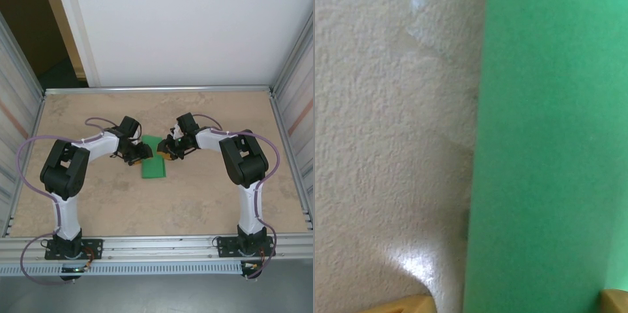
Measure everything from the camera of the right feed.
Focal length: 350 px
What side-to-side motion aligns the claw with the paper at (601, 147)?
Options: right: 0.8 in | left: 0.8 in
right: 0.8 in
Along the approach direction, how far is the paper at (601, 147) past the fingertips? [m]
0.006 m
